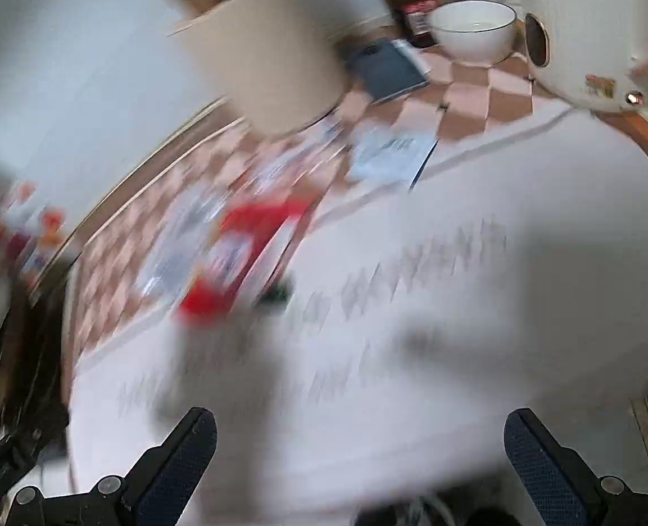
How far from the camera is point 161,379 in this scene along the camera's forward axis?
0.36m

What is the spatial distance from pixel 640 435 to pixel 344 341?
101.4 centimetres

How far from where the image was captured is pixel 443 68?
38.0cm

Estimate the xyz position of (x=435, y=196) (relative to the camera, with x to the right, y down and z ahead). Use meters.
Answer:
(0.100, -0.062, 0.299)

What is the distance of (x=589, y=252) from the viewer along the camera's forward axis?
0.21 m

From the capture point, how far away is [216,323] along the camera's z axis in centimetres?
35.2

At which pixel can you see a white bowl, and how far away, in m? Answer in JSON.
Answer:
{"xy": [472, 29], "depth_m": 0.321}

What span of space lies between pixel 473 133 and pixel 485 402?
0.844 feet

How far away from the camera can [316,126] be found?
42.4 cm

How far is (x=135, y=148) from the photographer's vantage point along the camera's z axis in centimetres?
54.4

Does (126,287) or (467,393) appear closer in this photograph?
(467,393)

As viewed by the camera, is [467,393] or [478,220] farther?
[478,220]

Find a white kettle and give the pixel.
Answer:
[587, 15]

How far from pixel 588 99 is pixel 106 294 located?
728 millimetres

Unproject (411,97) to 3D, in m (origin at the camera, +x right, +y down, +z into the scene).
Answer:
(0.100, -0.206, 0.379)

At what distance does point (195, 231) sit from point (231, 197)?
67 millimetres

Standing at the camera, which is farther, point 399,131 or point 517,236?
point 399,131

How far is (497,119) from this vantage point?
1.008 ft

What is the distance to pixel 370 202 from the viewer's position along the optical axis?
0.33 metres
